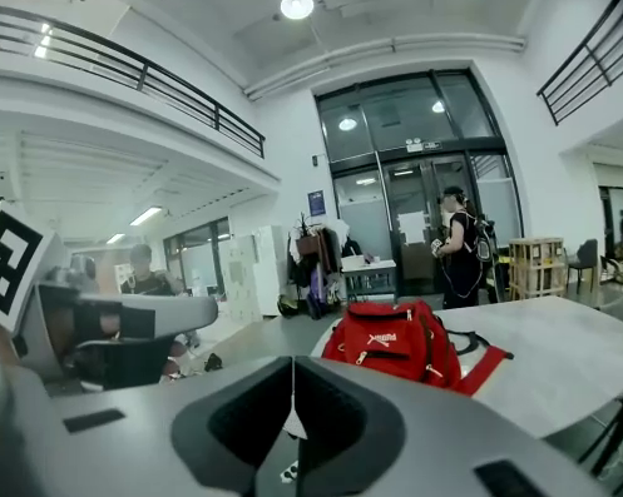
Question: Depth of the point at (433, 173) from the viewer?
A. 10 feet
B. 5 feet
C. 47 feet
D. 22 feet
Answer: A. 10 feet

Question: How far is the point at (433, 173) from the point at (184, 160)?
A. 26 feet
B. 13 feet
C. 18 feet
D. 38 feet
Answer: B. 13 feet

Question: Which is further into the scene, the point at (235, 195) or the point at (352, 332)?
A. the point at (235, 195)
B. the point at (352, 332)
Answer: A. the point at (235, 195)

